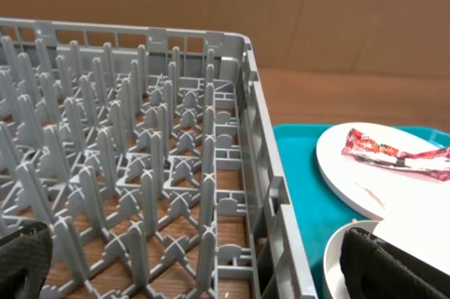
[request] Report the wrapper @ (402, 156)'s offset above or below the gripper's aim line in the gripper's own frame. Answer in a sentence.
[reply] Move the gripper 135 mm down.
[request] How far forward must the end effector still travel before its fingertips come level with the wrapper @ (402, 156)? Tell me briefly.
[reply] About 280 mm along the axis.
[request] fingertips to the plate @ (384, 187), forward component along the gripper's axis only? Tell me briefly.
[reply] About 236 mm, forward only.
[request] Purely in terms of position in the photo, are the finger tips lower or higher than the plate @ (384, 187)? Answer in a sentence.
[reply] In the photo, the finger tips appear lower than the plate @ (384, 187).
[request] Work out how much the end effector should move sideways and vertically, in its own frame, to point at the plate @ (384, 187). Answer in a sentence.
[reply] Go 232 mm right and 154 mm down.
